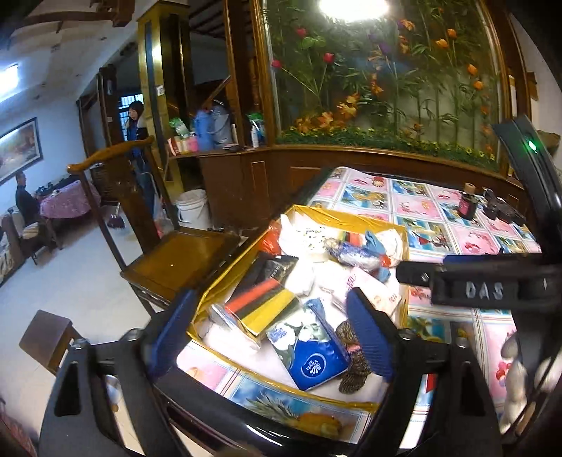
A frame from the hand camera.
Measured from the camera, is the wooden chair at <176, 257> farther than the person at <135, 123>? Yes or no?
No
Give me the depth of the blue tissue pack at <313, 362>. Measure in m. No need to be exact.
0.17
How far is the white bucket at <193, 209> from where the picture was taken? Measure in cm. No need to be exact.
184
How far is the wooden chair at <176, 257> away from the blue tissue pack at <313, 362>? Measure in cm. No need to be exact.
80
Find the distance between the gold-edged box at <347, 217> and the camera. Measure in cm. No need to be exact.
39
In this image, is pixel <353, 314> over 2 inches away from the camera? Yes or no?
Yes
